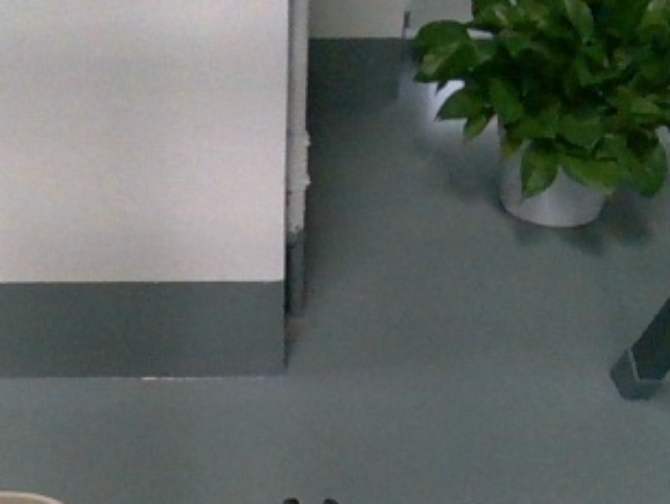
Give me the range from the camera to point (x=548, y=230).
1300 mm

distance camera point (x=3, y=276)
837 mm

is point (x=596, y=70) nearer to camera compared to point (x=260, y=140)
Nope

